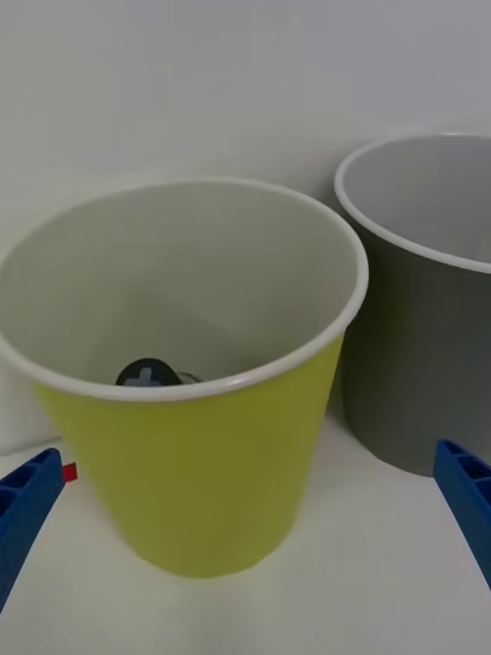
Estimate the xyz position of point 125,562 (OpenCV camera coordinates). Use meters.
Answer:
(-0.091, 0.177, 0.380)

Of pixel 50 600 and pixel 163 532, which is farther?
pixel 50 600

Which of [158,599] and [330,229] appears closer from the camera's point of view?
[330,229]

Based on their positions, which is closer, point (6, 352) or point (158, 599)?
point (6, 352)

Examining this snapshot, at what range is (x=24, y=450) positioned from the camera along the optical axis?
461 mm

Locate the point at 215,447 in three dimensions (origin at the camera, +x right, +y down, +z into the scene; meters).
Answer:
(-0.015, 0.058, 0.246)

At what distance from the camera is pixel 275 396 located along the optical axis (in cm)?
23.0

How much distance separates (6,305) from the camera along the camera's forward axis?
0.892 feet

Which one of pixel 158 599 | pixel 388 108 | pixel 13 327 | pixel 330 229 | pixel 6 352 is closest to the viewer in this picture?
pixel 6 352

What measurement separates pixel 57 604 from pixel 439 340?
0.323 m

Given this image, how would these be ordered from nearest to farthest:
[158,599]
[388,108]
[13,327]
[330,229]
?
[13,327]
[330,229]
[158,599]
[388,108]

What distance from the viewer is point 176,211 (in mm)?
360

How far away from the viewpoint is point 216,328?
0.413 meters

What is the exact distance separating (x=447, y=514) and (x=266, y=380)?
27.3cm

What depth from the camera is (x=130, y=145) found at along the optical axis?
336 millimetres

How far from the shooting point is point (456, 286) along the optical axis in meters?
0.282

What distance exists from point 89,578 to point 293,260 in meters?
0.276

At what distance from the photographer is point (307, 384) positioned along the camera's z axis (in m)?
0.245

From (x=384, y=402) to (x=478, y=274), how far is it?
158 mm

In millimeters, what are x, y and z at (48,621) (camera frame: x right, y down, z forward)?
(-137, 204, 351)

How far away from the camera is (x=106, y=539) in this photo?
1.292 feet

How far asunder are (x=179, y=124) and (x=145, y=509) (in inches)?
9.93

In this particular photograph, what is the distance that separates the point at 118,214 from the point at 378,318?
0.196m
